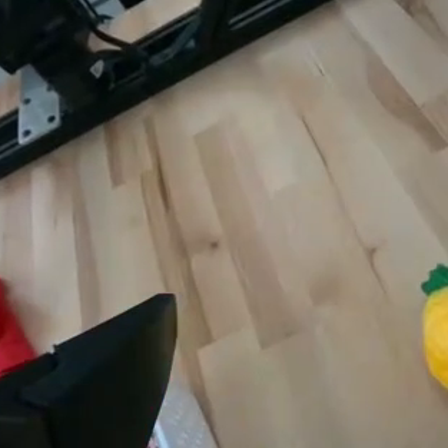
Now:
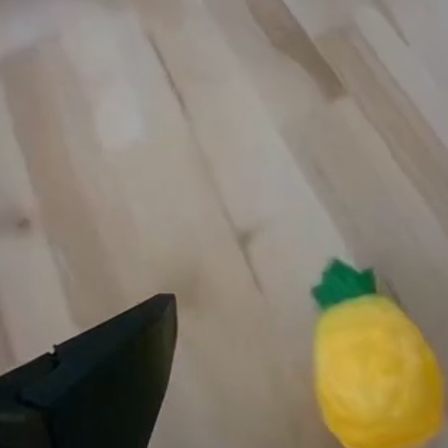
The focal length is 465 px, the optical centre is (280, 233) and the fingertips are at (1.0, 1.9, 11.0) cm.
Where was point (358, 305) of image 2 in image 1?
out of view
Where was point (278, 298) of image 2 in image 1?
[396, 293]
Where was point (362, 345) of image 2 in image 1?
out of view
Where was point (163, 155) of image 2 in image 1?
[311, 195]
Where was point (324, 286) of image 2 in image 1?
[430, 281]
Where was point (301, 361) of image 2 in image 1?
[411, 336]
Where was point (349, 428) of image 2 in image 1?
out of view
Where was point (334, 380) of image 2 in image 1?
[435, 335]
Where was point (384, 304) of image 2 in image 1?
out of view
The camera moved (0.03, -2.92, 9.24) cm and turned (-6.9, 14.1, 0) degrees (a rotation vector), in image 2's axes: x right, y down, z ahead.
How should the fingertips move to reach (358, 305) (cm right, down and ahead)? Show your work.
Same point in image 1: out of view, so can't triangulate
Depth by eye ≈ 17.6 cm
Right of the camera = (x − centre x) × depth / focal length = (358 − 280) × 17.6 / 465 = 3.0 cm
Down from the camera = (y − centre y) × depth / focal length = (305 − 233) × 17.6 / 465 = 2.7 cm
From the fingertips = (right, down, depth) − fingertips = (3.0, 2.7, 17.6) − (1.0, 1.9, 11.0) = (2.0, 0.8, 6.6) cm
Between the fingers? no
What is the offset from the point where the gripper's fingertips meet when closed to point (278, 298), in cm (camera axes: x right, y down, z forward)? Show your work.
Same point in image 1: (396, 293)
Lens distortion: small
Corrected for the turn = (396, 293) rotated by (6.9, -14.1, 0) degrees = (279, 235)
Disparity in y = 235 − 298 = -63 px
Pixels from centre = 235 − 233 = 2 px
Depth = (focal length × move down − pixels from centre × move ahead) / disparity = (465 × (-2.92) − 2 × 9.24) / (-63) = (-1357.8 − 18.48) / (-63) = -1376.28 / (-63) = 21.8 cm
Right of the camera = (x − centre x) × depth / focal length = (278 − 280) × 21.8 / 465 = -0.1 cm
Down from the camera = (y − centre y) × depth / focal length = (298 − 233) × 21.8 / 465 = 3.0 cm
From the fingertips = (right, down, depth) − fingertips = (-0.1, 3.0, 21.8) − (1.0, 1.9, 11.0) = (-1.1, 1.1, 10.8) cm
Between the fingers? no
